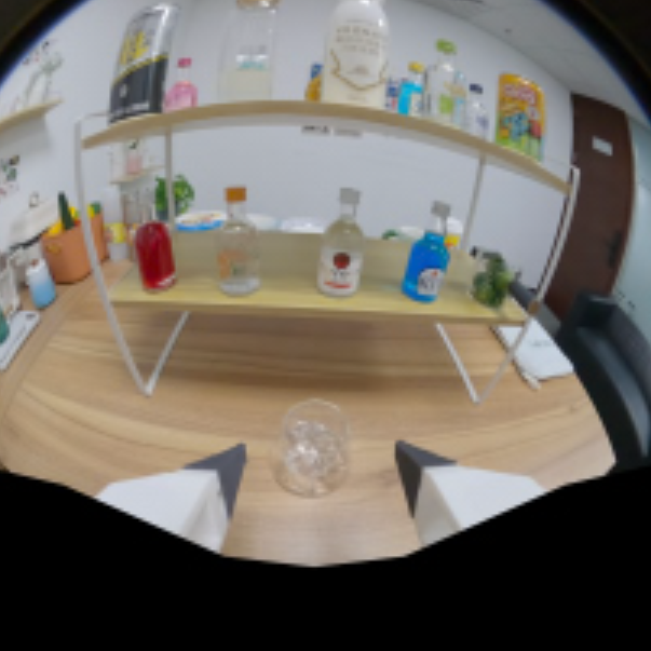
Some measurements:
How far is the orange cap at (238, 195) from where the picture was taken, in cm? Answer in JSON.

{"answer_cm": 20.6}

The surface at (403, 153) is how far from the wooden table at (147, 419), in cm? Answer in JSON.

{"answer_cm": 210.0}

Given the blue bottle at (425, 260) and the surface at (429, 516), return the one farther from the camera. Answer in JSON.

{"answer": "blue bottle at (425, 260)"}

